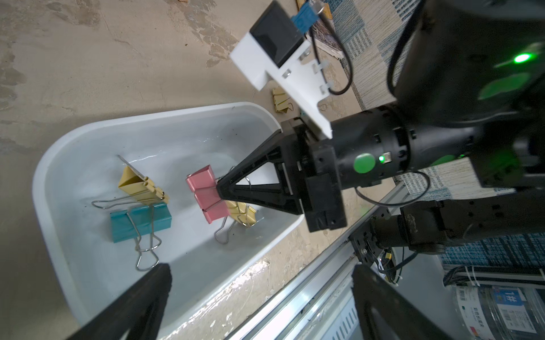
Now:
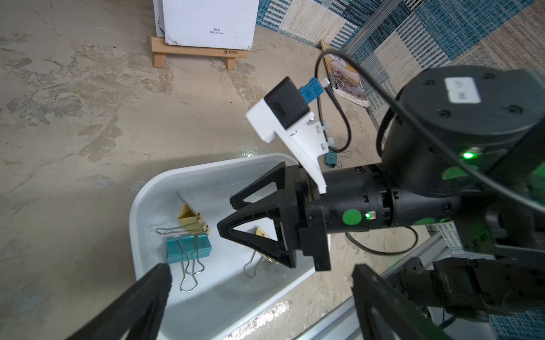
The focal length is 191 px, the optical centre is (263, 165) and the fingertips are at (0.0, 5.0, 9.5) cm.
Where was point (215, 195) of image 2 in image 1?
[172, 157]
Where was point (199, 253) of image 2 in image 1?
[155, 225]
